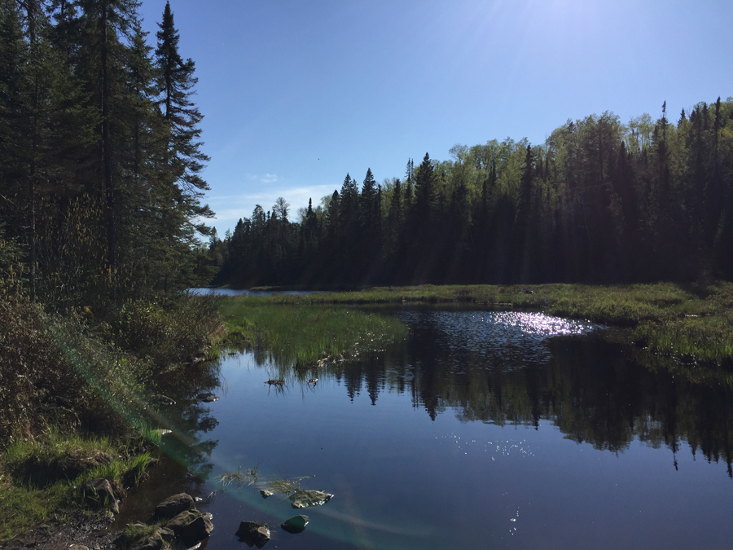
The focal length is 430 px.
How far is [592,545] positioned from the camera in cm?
589

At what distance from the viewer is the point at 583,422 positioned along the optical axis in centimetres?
1091

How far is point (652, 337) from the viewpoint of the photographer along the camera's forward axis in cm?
1903

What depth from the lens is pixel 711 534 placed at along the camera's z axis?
20.5 ft

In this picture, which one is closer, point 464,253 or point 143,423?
point 143,423

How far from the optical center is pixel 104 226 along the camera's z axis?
14.9 metres

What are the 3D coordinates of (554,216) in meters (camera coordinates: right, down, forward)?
(27.31, -8.53, 63.06)

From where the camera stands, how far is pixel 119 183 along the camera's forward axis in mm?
15398

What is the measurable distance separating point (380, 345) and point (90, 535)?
15.7 m

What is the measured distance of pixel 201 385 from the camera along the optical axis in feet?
46.3

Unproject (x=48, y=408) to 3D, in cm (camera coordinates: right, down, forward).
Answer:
(-529, 222, 721)

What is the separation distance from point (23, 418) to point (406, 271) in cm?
6752

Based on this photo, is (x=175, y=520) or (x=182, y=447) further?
(x=182, y=447)

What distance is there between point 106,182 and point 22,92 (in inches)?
131

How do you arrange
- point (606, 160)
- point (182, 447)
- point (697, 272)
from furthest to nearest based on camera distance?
1. point (606, 160)
2. point (697, 272)
3. point (182, 447)

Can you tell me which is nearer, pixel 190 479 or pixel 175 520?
pixel 175 520

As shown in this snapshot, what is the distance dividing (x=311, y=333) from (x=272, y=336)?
1.94 metres

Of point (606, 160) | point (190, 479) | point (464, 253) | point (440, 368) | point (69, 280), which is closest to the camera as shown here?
point (190, 479)

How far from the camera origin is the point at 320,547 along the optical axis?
5.68 m

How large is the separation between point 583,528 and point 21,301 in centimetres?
992

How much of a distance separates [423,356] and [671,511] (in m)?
11.8

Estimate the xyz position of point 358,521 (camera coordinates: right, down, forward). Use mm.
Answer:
(-114, 3620, 6379)

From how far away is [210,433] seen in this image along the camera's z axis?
992cm
